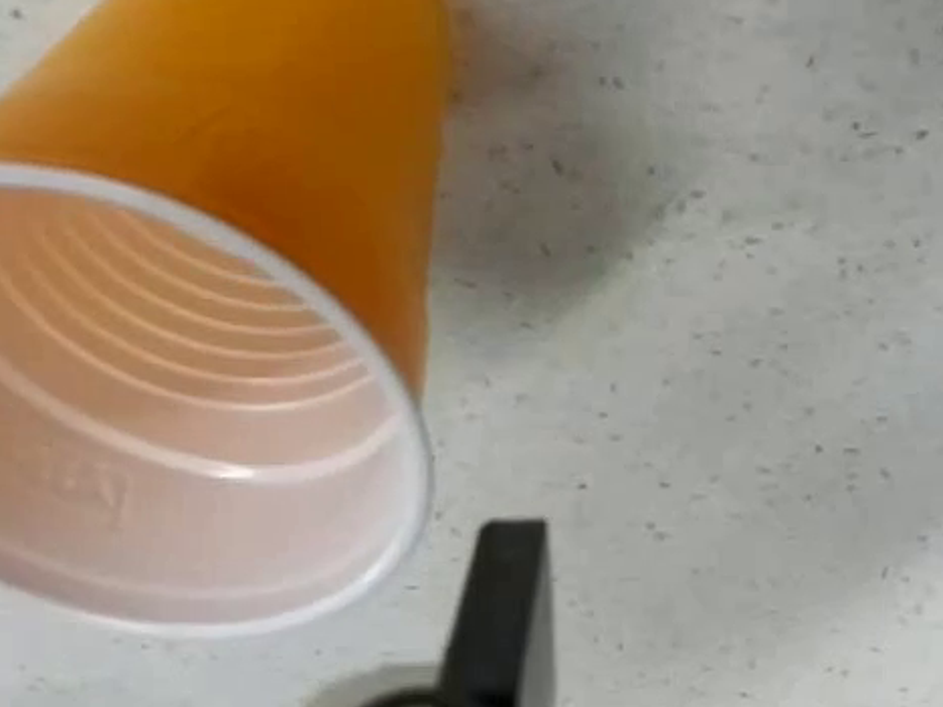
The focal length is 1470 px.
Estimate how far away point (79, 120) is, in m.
0.190
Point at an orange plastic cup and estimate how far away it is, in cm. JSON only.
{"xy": [106, 316], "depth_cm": 26.0}
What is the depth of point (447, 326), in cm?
34.7
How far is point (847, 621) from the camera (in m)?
0.411
